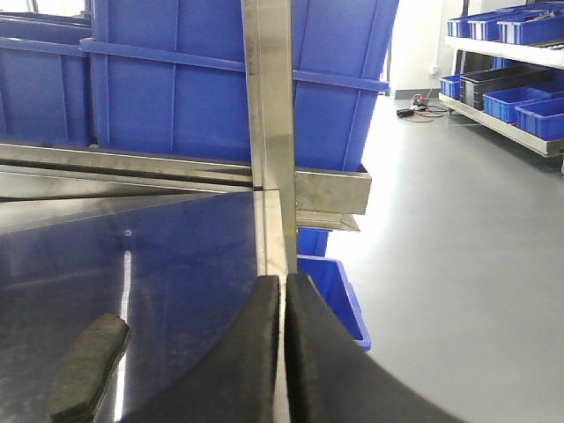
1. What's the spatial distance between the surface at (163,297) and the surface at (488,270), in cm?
About 184.7 cm.
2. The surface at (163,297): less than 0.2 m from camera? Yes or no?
no
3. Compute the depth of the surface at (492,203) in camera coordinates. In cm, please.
Estimated at 254.1 cm.
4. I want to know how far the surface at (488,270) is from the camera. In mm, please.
Estimated at 1930 mm.
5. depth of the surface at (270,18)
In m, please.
It's roughly 0.558 m from the lens.
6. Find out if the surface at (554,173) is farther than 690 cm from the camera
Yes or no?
no
